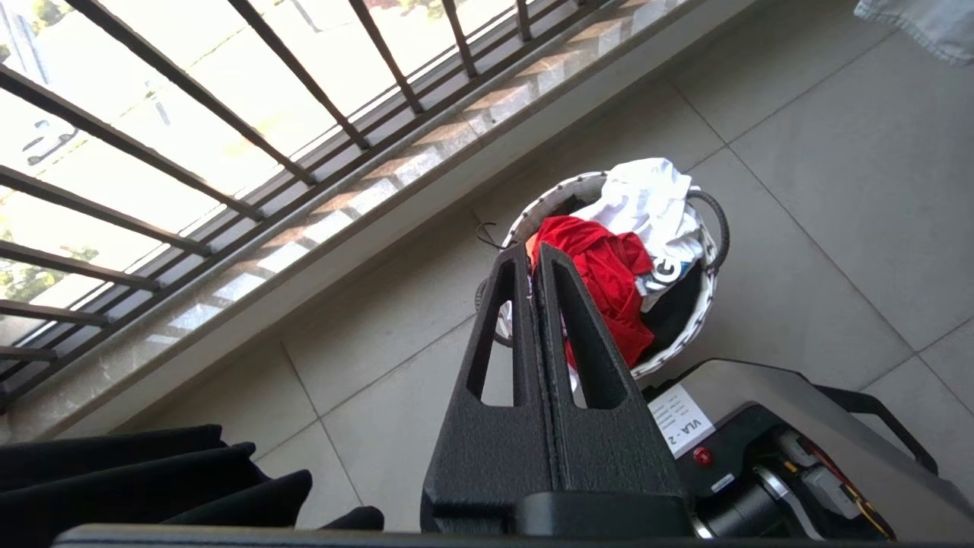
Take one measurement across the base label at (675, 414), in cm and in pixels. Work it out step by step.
True span ≈ 10.2 cm
Endpoints: (661, 394), (696, 444)
Span in pixels = sqrt((696 - 661)^2 + (444 - 394)^2) = 61 px
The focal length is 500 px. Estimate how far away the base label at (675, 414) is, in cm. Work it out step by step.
Distance = focal length * true span / span in pixels = 500 * 10.2 / 61 = 83.6 cm
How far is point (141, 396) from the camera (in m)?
1.193
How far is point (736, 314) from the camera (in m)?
1.133
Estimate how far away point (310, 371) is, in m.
1.289
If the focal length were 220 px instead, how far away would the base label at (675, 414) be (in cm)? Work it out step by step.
Distance = focal length * true span / span in pixels = 220 * 10.2 / 61 = 36.8 cm
